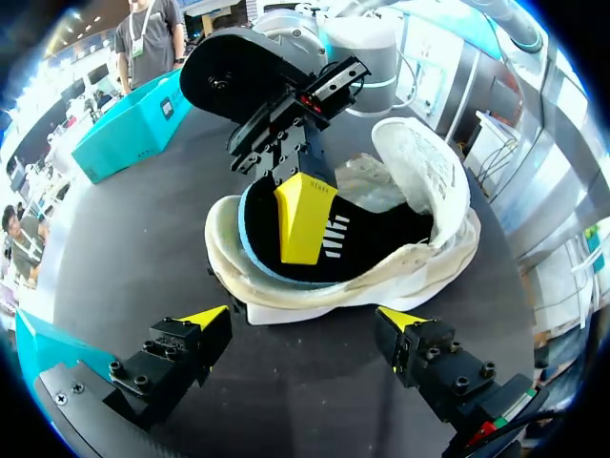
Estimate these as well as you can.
(1) Please report the distance between the lens and the spot at [326, 290].
Solution: 4.6 inches
(2) Please report the distance between the lens and the spot at [319, 382].
Solution: 6.0 inches
(3) Please report the distance between the lens and the spot at [317, 341].
Solution: 6.8 inches
